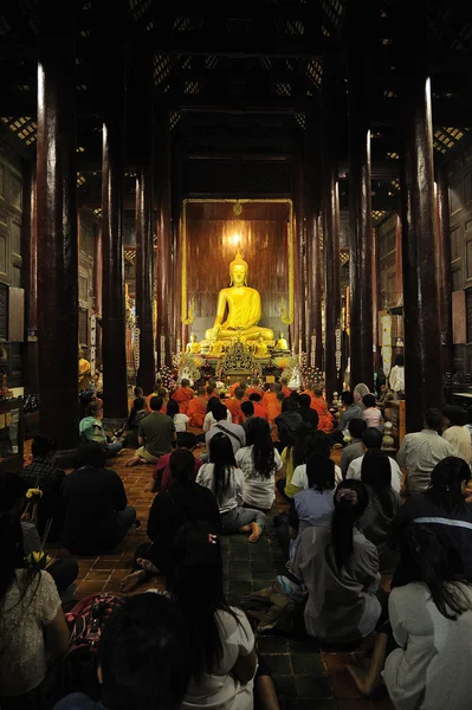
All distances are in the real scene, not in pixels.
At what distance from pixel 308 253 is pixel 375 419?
421 inches

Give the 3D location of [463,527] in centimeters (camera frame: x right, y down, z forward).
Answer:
(110, 84, 257)

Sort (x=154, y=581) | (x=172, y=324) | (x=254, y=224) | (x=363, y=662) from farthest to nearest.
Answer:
1. (x=254, y=224)
2. (x=172, y=324)
3. (x=154, y=581)
4. (x=363, y=662)

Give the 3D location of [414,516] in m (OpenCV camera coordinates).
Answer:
(0.90, 0.82, 2.67)

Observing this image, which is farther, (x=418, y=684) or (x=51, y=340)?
(x=51, y=340)

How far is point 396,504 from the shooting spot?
136 inches

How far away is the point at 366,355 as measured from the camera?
34.6ft

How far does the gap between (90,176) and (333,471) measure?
51.5ft

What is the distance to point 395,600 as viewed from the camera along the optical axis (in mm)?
1968

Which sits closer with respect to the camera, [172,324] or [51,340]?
[51,340]

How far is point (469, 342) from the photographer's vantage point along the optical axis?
13242mm

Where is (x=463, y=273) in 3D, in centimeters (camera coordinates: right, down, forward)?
(592, -211, 1377)

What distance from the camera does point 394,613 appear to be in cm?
196

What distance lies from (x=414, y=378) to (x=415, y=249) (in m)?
1.71

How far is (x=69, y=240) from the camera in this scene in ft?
21.9

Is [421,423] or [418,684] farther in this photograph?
[421,423]

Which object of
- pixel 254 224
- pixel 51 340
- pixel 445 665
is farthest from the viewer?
pixel 254 224

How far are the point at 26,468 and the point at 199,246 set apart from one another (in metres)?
18.2

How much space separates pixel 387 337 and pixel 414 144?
8516 mm

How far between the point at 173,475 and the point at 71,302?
3882mm

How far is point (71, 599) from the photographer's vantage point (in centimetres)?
295

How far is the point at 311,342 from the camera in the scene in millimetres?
15500

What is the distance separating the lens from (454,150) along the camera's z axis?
13805mm
